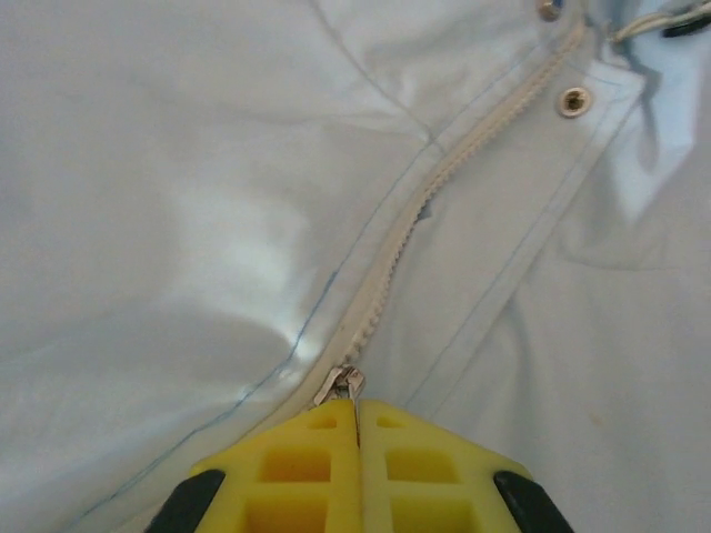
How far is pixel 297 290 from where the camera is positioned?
12.2cm

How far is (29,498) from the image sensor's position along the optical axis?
0.095 metres

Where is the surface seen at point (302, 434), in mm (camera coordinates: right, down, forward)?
(-9, 29, 74)

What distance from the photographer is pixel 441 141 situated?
0.155 m

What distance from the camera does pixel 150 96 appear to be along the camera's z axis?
0.492 feet

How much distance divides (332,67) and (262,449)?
137 mm

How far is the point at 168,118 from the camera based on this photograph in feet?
0.482

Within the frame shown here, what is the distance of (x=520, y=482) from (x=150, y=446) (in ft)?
0.275

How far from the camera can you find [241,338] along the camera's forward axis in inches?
4.64

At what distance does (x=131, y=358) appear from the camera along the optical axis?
0.374 ft

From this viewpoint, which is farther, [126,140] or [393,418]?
[126,140]

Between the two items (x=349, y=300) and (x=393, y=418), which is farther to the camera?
(x=349, y=300)

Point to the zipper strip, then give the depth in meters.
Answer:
[389, 261], 0.133 meters

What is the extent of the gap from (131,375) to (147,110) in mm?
90

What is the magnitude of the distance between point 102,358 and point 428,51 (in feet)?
0.502

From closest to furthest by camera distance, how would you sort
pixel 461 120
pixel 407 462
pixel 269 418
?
pixel 407 462
pixel 269 418
pixel 461 120

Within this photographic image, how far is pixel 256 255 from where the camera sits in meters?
0.128

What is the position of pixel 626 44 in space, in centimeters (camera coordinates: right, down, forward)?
(11.7, -9.6, 18.6)
